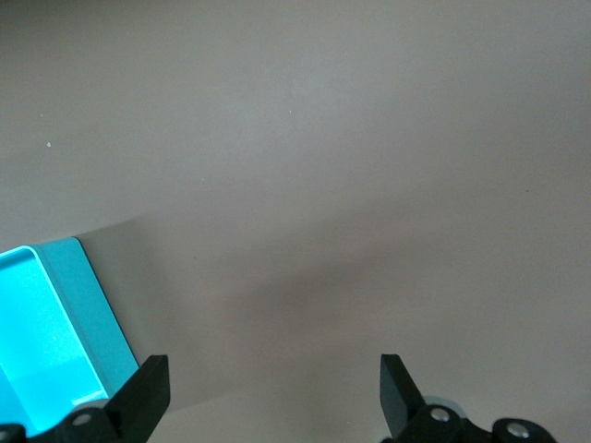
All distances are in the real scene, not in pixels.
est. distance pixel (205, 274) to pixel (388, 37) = 17.7 in.
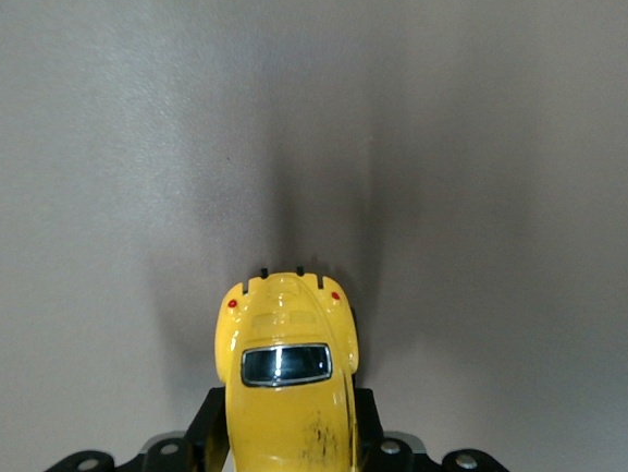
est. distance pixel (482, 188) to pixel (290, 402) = 4.4 in.
